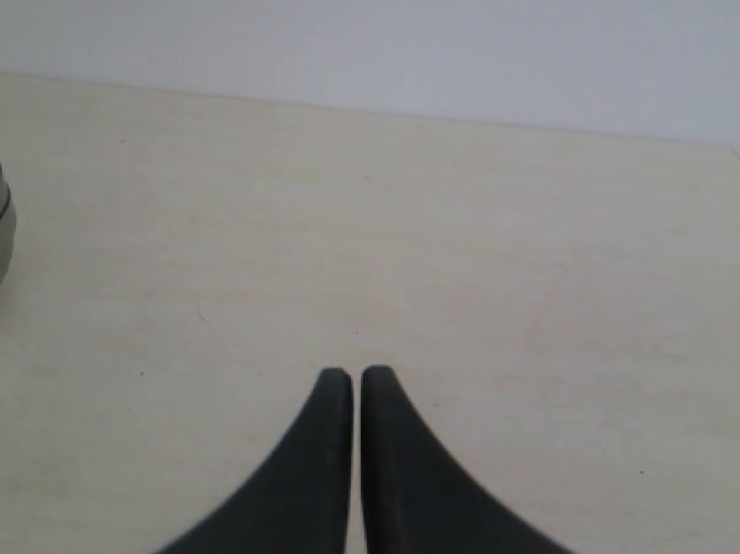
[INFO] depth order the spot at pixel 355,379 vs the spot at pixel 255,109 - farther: the spot at pixel 255,109
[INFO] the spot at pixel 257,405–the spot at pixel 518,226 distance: 11 in
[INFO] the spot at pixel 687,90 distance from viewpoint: 25 in
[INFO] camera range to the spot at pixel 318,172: 21 in
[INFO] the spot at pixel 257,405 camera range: 13 in
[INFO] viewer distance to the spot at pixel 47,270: 16 in
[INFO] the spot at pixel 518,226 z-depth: 20 in
